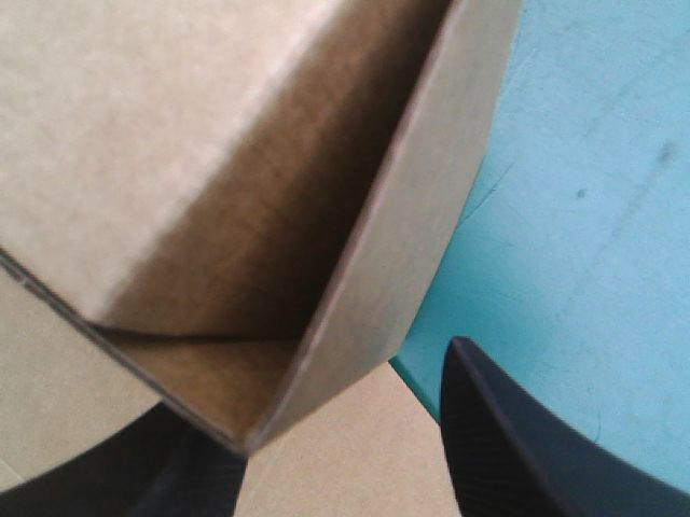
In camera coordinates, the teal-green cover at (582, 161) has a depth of 23.6 cm.
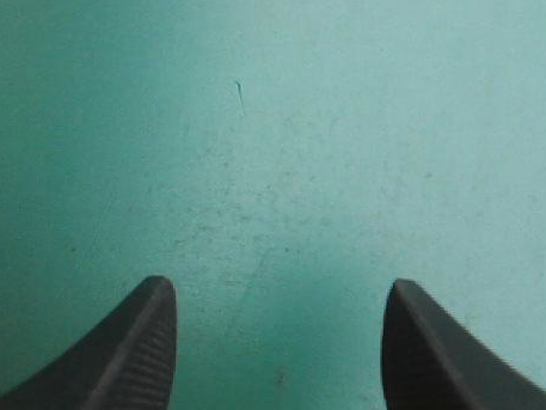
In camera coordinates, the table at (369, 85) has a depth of 29.6 cm.
